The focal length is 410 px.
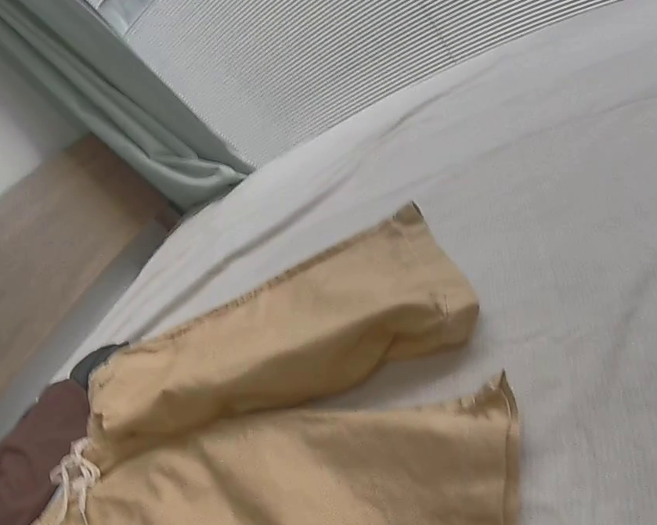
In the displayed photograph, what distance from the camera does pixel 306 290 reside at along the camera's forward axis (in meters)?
0.428

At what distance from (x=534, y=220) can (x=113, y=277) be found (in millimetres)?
1212

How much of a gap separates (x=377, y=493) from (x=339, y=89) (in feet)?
3.956

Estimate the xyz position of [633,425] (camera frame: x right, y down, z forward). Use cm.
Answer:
(14.2, 6.2, 15.5)

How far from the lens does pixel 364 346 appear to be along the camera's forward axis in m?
0.265

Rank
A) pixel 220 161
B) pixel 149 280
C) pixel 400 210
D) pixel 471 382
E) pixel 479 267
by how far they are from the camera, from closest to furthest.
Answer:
pixel 471 382 < pixel 479 267 < pixel 400 210 < pixel 149 280 < pixel 220 161

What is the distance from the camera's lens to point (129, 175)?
1387 millimetres

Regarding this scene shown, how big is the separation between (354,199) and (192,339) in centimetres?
29.2

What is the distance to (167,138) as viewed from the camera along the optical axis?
1.300 m

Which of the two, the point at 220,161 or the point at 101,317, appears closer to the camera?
the point at 101,317

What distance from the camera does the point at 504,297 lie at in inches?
10.70

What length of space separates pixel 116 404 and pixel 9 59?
1465 mm

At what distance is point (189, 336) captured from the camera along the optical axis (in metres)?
0.497

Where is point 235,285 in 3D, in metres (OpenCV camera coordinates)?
(-0.134, 0.031, 0.586)

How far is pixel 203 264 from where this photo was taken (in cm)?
80.4

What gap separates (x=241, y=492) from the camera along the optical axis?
0.785 feet

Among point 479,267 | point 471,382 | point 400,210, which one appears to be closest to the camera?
point 471,382

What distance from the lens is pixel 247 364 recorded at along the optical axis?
288 mm

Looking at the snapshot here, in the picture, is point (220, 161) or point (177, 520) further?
point (220, 161)

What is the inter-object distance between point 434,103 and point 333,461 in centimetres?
73.4

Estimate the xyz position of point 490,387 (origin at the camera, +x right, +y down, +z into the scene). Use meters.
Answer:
(0.087, 0.061, 0.203)

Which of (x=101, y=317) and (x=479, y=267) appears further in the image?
(x=101, y=317)

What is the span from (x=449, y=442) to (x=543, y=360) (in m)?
0.075
